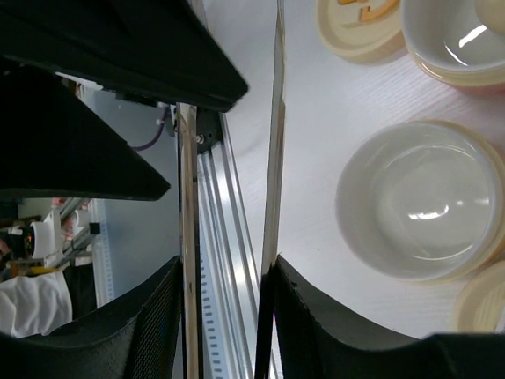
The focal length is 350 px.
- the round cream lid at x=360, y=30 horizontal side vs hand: Right
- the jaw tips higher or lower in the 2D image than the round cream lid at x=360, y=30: Lower
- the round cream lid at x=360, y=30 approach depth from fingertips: 9.5 inches
